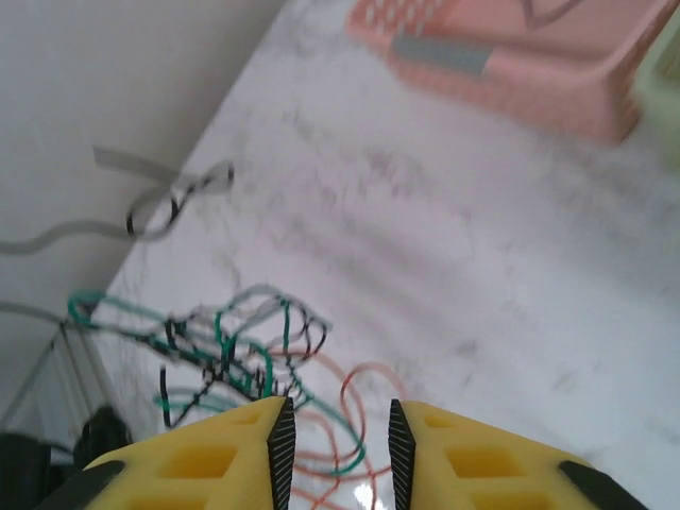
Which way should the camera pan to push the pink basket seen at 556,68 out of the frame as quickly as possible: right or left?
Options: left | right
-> left
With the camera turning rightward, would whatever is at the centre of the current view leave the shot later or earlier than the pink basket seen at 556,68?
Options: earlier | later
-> earlier
